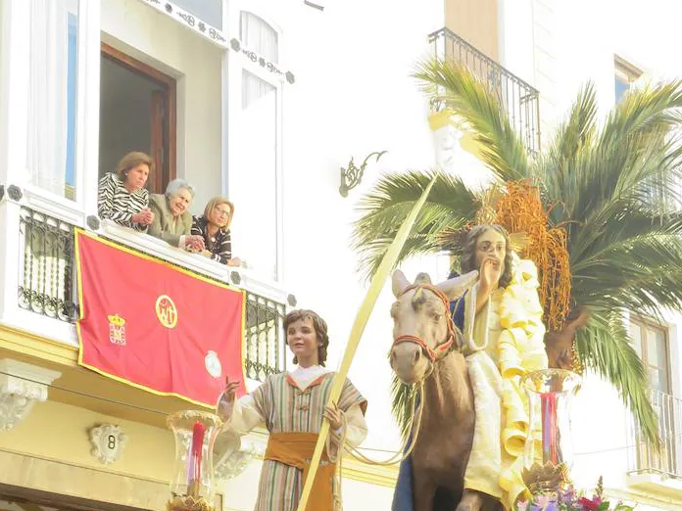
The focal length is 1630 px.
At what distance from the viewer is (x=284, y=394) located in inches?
315

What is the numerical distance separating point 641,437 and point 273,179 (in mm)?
6873

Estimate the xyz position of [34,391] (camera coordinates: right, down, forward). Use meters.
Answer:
(-2.15, 0.95, 11.50)

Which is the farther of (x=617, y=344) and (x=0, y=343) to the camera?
(x=617, y=344)

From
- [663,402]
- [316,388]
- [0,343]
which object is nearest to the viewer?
[316,388]

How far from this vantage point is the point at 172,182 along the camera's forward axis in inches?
502

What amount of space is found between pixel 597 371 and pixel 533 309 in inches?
250

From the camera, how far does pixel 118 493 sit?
493 inches

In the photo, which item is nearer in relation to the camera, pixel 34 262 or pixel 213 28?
pixel 34 262

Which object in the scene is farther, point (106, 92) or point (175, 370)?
point (106, 92)

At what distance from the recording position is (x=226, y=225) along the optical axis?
42.6 ft

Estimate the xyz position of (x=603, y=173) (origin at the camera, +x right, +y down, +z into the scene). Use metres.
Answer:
(2.22, -0.69, 13.84)

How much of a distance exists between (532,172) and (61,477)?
4.80 meters

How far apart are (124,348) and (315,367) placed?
3.99m

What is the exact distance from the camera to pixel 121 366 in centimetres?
1173

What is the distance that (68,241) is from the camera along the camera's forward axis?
1177 cm

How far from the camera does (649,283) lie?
548 inches

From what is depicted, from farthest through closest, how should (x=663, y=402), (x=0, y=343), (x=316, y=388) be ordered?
(x=663, y=402) > (x=0, y=343) > (x=316, y=388)

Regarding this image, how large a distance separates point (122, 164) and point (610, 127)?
431 centimetres

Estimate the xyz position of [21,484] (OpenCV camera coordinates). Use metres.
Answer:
(-2.30, 1.65, 11.76)

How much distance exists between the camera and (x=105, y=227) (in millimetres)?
12049

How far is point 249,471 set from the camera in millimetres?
13710

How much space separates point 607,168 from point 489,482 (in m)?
6.56
